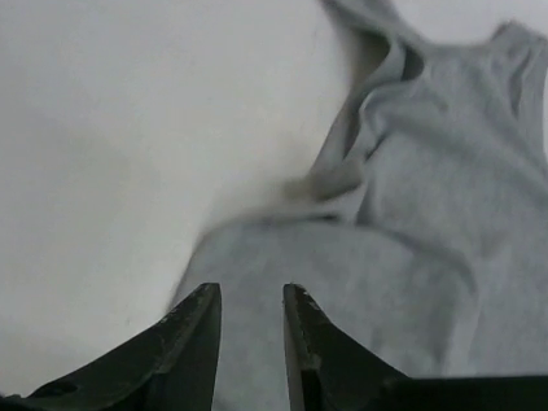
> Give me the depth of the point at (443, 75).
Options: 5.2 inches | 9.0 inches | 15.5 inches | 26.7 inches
15.5 inches
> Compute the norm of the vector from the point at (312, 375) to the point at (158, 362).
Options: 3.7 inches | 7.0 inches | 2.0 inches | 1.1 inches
1.1 inches
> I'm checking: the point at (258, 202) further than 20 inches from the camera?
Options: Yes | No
No
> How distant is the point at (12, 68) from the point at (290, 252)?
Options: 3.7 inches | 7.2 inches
7.2 inches
